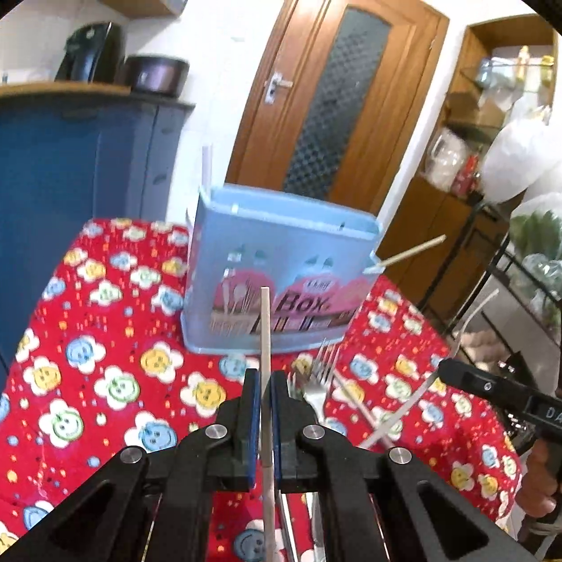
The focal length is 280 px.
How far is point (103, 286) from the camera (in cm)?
28.4
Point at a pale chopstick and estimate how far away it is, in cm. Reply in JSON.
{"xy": [406, 255], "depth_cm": 26.2}
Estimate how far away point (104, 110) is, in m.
0.50
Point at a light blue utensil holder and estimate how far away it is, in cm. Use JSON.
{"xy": [307, 248], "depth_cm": 21.1}
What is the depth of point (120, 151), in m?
0.70
